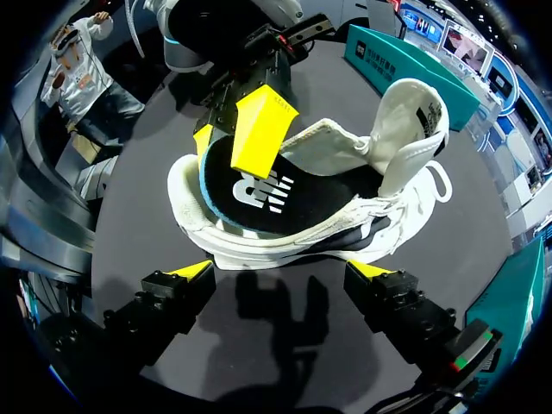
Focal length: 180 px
Looking at this photo, what's the depth of the shoe at (285,246)? Tell me briefly. Looks like 11.4cm.
How far off is the surface at (213,344) from whoever took this picture? Tell me briefly. Roughly 14.3cm.
I want to know how far the surface at (172,285) is from the camera. Tell me briefly. Somewhere near 6.0cm.
Say the depth of the surface at (281,60). Tell me briefly. The camera is 8.5cm from the surface at (281,60).
Tell me if the surface at (275,111) is nearer to the camera than 13cm. Yes.
Give me the range from the camera to the surface at (381,266). Tell me briefly. Roughly 18.2cm from the viewpoint.
Taking 20cm as the threshold, is the surface at (192,197) beyond it from the camera? No.
